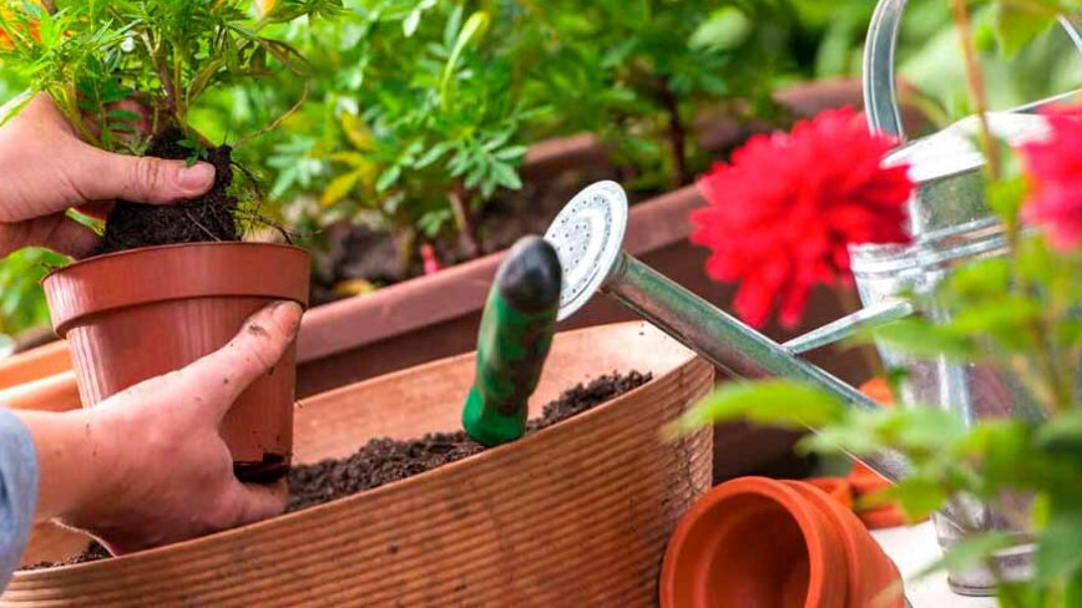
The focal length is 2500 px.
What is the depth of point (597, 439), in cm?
117.6
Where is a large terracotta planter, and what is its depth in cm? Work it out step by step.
Pixel: (454, 510)
Edges: (5, 601), (709, 436)
Apparent size = √((709 - 5)² + (601 - 436)²) = 723 px
Real size ≈ 33.8 cm
Distance = focal length · real size / apparent size = 2500 · 33.8 / 723 = 116.9 cm
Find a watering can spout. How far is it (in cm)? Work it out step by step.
Pixel: (687, 310)
Edges: (551, 228), (906, 466)
Apparent size = √((906 - 551)² + (466 - 228)²) = 427 px
Real size ≈ 20.1 cm
Distance = focal length · real size / apparent size = 2500 · 20.1 / 427 = 117.7 cm
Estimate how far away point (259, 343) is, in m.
1.27
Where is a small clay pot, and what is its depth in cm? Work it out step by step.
Pixel: (185, 330)
Edges: (56, 270), (296, 381)
Apparent size = √((296 - 56)² + (381 - 270)²) = 264 px
Real size ≈ 13.6 cm
Distance = focal length · real size / apparent size = 2500 · 13.6 / 264 = 128.8 cm
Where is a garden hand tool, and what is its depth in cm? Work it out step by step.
Pixel: (514, 342)
Edges: (486, 445), (540, 238)
Apparent size = √((540 - 486)² + (445 - 238)²) = 214 px
Real size ≈ 9.5 cm
Distance = focal length · real size / apparent size = 2500 · 9.5 / 214 = 111.0 cm
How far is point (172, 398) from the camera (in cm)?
119.1
